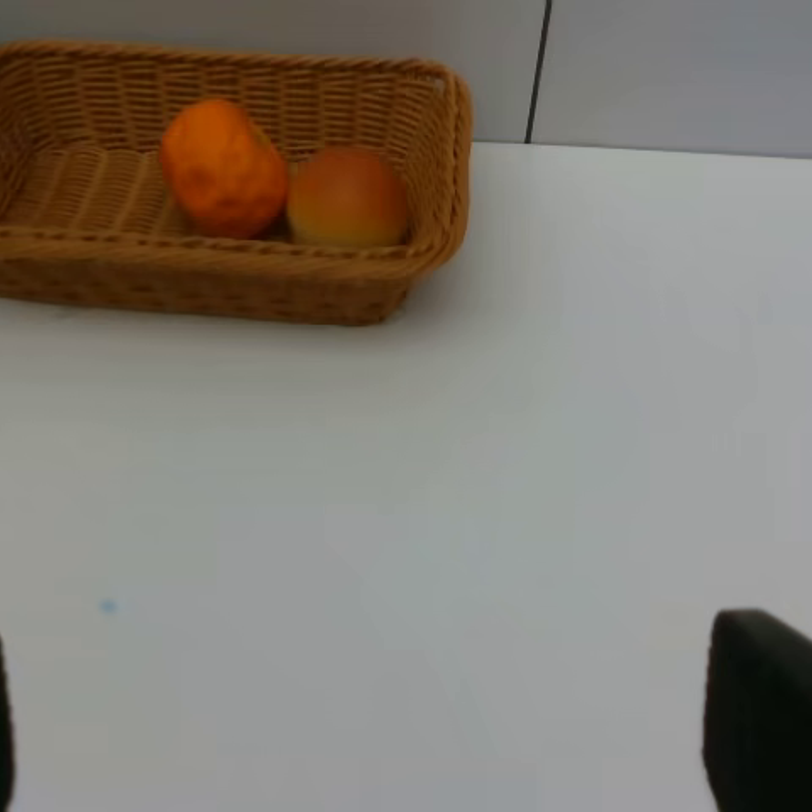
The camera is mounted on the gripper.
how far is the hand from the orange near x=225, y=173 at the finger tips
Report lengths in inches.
17.3 inches
